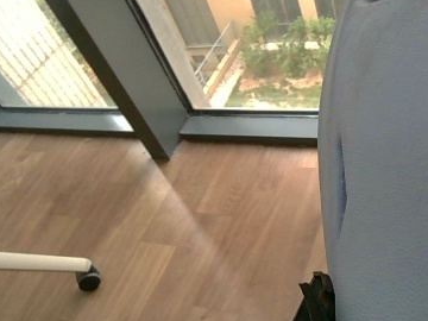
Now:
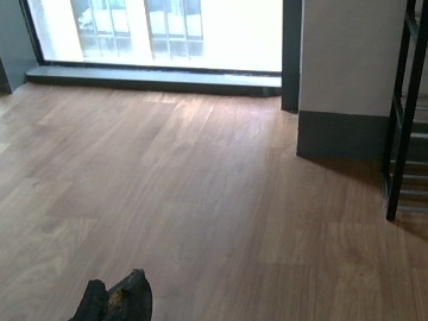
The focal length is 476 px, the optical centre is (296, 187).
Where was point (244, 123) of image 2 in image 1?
hidden
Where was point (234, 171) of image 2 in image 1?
hidden
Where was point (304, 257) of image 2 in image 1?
out of view
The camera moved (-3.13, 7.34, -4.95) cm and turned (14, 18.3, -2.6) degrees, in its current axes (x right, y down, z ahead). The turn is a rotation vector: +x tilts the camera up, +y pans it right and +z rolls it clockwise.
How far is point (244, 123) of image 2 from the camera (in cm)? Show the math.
Match in image 1: hidden, so can't triangulate
Depth by eye ≈ 125.7 cm
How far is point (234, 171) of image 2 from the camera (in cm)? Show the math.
Match in image 1: hidden, so can't triangulate
Depth by eye ≈ 106.2 cm
